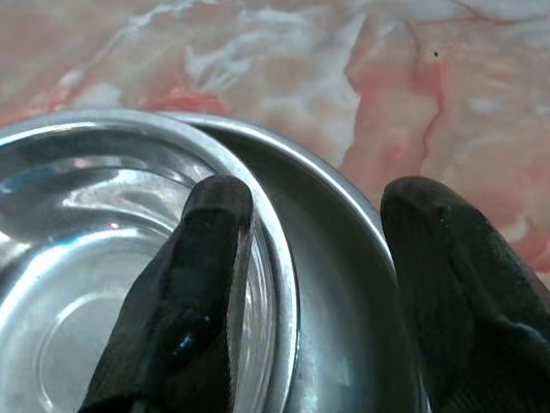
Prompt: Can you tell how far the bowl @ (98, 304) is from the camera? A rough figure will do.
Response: 15 centimetres

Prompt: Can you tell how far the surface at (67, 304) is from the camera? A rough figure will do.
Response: 15 centimetres

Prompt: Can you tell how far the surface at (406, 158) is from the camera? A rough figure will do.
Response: 18 centimetres

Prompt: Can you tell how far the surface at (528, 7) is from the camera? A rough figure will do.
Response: 24 centimetres

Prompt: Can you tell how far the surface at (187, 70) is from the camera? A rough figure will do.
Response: 23 centimetres

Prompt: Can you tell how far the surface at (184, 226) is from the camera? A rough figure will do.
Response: 7 centimetres

